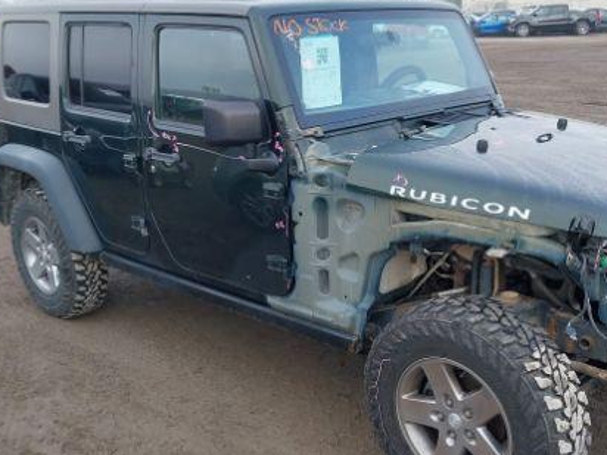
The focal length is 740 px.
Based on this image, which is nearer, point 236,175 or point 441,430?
point 441,430

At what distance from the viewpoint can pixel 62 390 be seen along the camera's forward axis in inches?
163

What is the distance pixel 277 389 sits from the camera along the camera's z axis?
4019mm

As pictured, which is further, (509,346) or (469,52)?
(469,52)

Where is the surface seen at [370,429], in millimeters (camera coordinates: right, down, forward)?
(330, 993, 3613)

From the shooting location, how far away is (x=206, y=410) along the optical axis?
12.7ft

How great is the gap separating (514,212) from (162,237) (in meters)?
2.15

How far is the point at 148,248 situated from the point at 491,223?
2.22 m

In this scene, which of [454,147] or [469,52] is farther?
[469,52]

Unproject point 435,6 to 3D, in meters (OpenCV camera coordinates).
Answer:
(0.75, -1.26, 4.23)

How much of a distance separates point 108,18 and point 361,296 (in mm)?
2176

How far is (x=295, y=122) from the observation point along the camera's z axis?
3322mm

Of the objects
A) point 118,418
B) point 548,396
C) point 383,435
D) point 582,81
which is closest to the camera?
point 548,396

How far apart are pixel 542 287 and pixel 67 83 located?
10.0ft

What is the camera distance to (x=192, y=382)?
4159 mm

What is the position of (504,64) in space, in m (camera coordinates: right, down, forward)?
(5.93, -4.82, 21.69)

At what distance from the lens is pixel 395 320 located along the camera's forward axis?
3.03 metres

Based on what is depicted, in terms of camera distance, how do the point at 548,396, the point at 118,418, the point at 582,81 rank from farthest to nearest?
the point at 582,81 > the point at 118,418 > the point at 548,396

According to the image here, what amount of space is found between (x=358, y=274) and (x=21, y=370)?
228 centimetres

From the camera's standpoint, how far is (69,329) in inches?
194

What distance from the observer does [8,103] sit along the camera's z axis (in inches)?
202

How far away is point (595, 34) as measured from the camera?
3673 cm

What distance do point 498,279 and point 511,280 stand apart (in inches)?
8.2
